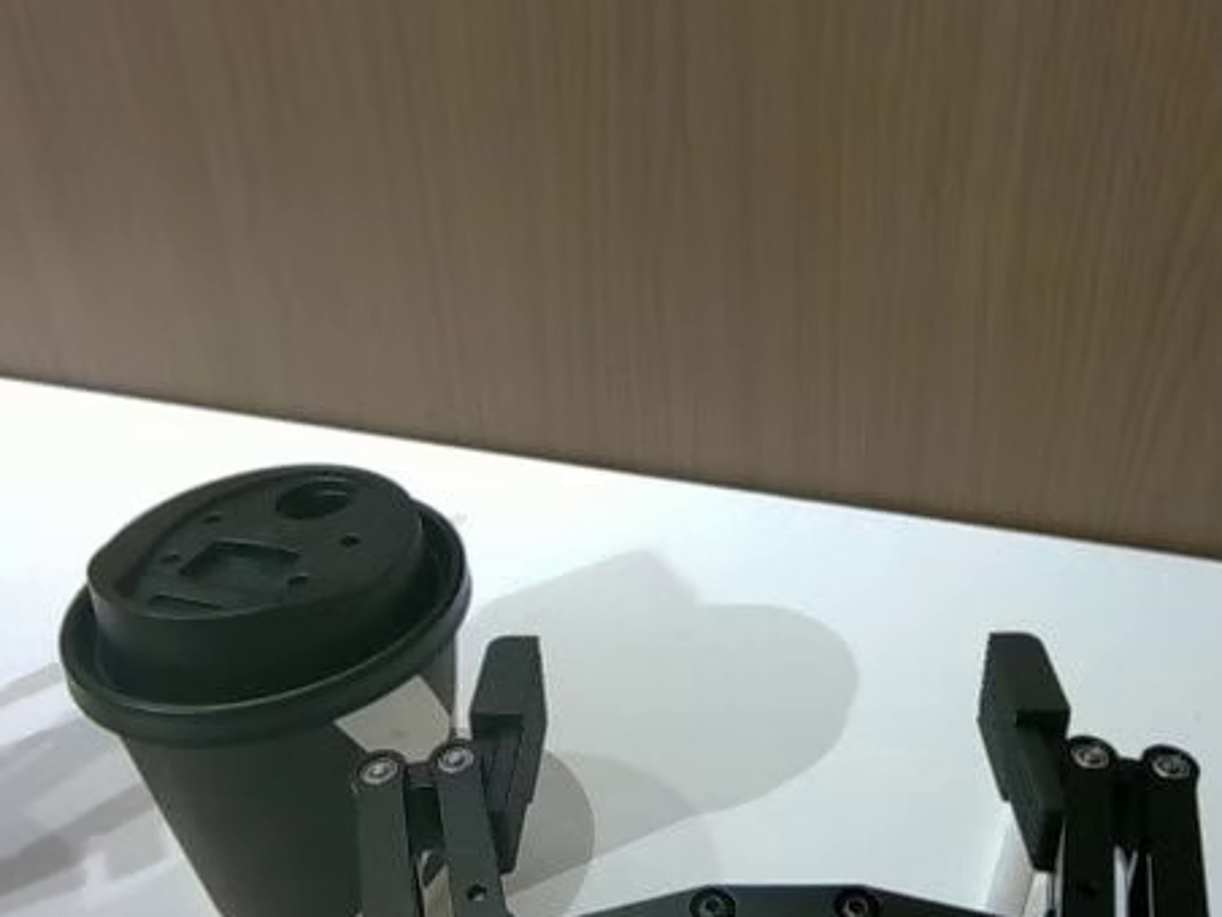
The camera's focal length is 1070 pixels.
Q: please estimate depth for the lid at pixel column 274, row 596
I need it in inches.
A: 8.8 in
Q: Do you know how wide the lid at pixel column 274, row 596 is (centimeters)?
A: 8.6 cm
